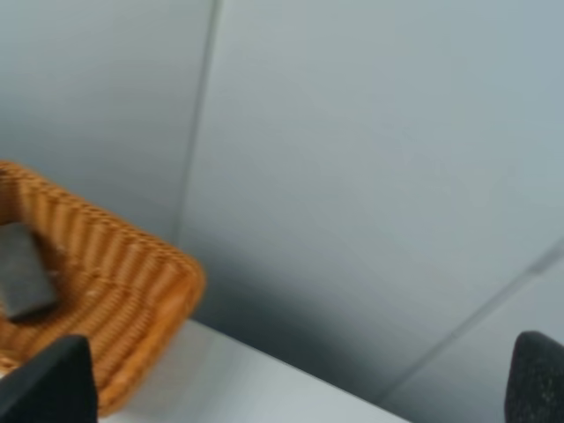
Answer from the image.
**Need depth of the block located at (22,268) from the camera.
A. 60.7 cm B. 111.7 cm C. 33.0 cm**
A.

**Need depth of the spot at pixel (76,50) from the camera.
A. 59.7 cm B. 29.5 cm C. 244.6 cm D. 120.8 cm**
A.

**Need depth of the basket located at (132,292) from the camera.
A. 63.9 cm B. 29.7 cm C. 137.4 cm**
A.

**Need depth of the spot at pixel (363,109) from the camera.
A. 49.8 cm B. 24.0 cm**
A.

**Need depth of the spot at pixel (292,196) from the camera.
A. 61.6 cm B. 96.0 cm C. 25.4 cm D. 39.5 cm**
A.

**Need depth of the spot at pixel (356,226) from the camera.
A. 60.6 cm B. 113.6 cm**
A.

